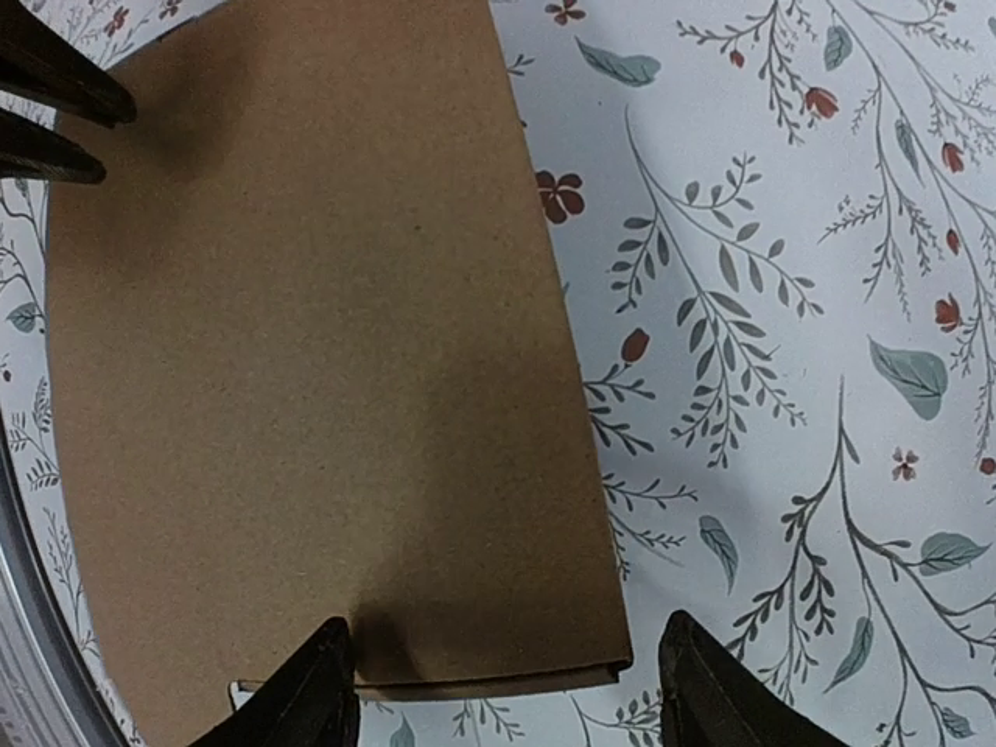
- how far till the fingertips are even with the cardboard at pixel column 322, row 416
a) 0.043 metres b) 0.022 metres c) 0.085 metres
- b)
- Relative to the gripper, is the cardboard at pixel column 322, row 416 on the left?
a) No b) Yes
- b)
